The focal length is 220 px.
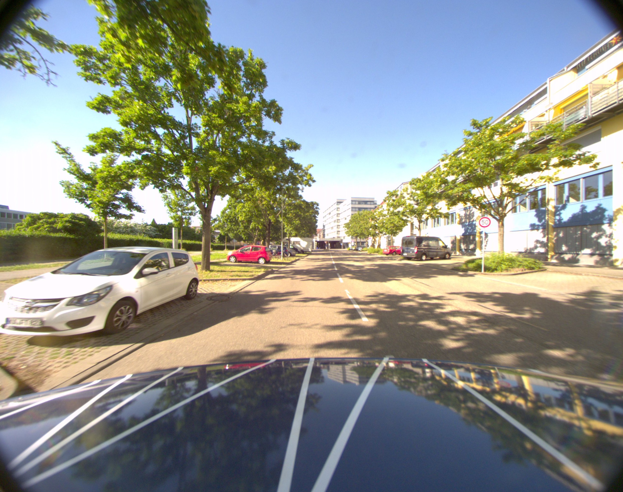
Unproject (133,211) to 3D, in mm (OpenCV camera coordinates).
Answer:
(-11639, -2423, 14174)

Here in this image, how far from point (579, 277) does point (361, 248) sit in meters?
50.8

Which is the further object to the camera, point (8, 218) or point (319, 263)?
point (8, 218)

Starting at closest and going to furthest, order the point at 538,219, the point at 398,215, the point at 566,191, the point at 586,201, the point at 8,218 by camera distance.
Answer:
1. the point at 586,201
2. the point at 566,191
3. the point at 538,219
4. the point at 398,215
5. the point at 8,218

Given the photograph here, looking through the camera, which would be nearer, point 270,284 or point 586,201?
point 270,284

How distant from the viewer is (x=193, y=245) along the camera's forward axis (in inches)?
1409

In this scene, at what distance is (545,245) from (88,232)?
35.7 meters

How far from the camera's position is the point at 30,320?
10.4 ft

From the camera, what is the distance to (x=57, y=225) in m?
15.0

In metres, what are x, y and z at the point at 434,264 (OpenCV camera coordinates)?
(9.98, 1.33, 17.91)

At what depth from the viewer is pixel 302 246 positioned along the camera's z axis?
39.6 metres

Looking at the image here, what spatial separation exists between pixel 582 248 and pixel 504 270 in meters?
8.45

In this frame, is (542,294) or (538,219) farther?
(538,219)

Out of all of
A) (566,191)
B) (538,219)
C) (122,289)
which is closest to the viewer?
(122,289)

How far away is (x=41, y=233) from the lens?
47.5 feet

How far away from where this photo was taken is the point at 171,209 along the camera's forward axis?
74.1ft

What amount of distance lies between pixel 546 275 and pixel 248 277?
15.1 meters

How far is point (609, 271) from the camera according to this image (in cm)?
1149

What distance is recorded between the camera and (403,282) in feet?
32.0

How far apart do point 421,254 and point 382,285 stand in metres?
13.9

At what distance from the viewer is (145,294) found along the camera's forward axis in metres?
4.46

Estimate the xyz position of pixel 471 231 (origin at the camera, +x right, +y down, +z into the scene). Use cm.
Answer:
(1928, -208, 2654)

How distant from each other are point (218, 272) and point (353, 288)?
7.45 m
